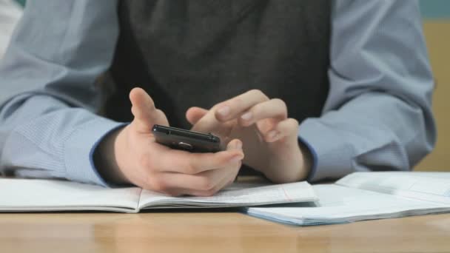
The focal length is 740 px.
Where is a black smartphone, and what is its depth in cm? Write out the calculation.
Pixel: (186, 139)
Opposite edges: (152, 131), (220, 146)
Span in pixels = √((220 − 152)² + (146 − 131)²) = 70 px
Actual span ≈ 6.7 cm
Depth = focal length × actual span ÷ span in pixels = 740 × 6.7 ÷ 70 = 70.8 cm
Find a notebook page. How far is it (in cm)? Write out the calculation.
Pixel: (237, 195)
Opposite edges: (140, 201), (314, 192)
Span in pixels = √((314 − 140)² + (201 − 192)²) = 174 px
Actual span ≈ 17.6 cm
Depth = focal length × actual span ÷ span in pixels = 740 × 17.6 ÷ 174 = 74.9 cm
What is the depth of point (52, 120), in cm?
93.0
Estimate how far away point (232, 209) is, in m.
0.738
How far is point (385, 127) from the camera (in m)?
1.033
